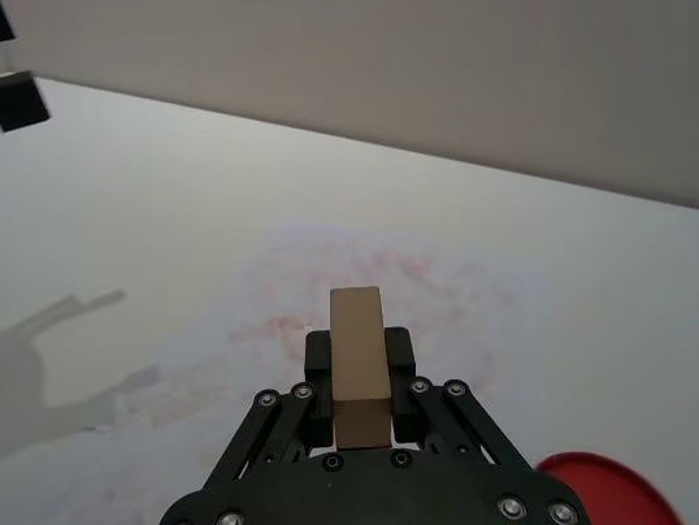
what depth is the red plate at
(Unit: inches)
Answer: 8.8
